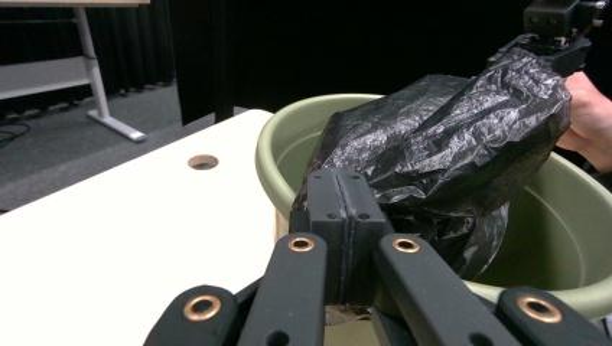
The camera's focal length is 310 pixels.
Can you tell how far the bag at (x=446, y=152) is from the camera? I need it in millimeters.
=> I'd estimate 119 millimeters.
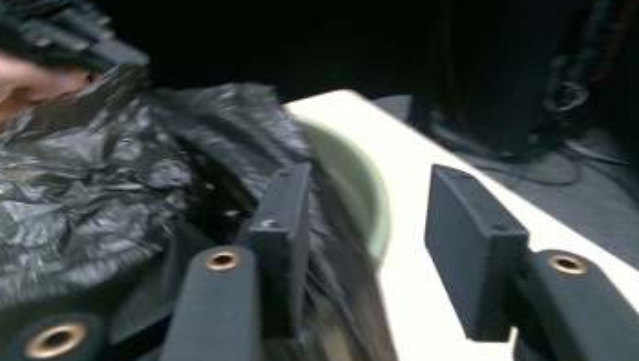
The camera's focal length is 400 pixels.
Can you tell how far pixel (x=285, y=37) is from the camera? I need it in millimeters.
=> I'd estimate 1332 millimeters.
